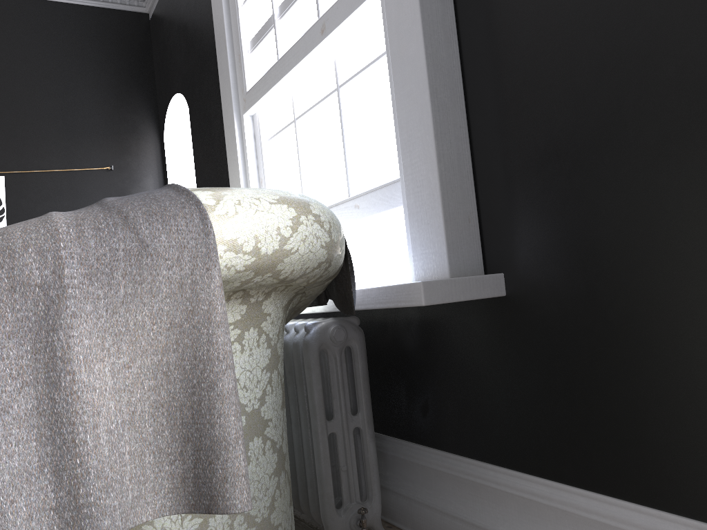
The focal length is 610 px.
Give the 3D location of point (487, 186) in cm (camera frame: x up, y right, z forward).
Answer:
(27, 40, 182)

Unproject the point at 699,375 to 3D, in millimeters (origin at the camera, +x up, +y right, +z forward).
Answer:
(-209, 735, 1300)

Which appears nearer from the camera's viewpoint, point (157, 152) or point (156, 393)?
point (156, 393)

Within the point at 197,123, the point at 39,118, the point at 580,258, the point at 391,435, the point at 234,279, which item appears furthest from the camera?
the point at 39,118

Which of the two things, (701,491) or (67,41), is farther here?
(67,41)

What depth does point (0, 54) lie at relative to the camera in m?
4.73

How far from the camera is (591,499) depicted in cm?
157

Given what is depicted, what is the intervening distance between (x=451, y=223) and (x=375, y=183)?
573mm

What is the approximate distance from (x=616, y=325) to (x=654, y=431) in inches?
10.0

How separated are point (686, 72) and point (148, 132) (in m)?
4.72

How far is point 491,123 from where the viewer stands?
1.78 meters

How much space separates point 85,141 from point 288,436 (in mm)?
3710

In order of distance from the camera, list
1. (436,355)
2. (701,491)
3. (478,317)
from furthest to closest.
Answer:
1. (436,355)
2. (478,317)
3. (701,491)

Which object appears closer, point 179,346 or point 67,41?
point 179,346

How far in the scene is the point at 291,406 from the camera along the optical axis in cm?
225

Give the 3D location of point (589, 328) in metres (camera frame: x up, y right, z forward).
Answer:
(-0.13, 0.59, 1.54)

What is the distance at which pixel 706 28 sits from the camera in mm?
1232

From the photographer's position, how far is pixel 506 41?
5.60ft

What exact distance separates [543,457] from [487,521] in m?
0.34

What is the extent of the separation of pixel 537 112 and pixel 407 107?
0.43m

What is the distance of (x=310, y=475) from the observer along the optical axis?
2162 millimetres

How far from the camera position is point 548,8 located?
1572mm

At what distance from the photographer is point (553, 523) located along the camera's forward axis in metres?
1.66
